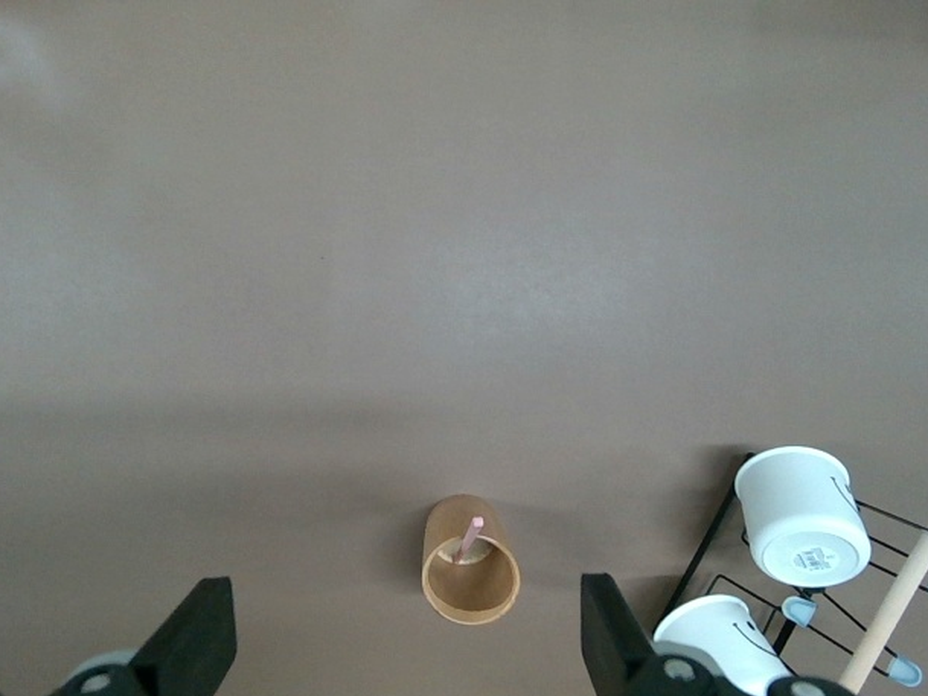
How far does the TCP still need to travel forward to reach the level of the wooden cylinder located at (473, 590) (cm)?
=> Roughly 36.4 centimeters ahead of the tips.
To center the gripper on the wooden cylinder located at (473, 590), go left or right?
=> Right.
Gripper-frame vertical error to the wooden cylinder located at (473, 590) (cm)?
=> Move 19.1 centimeters down.
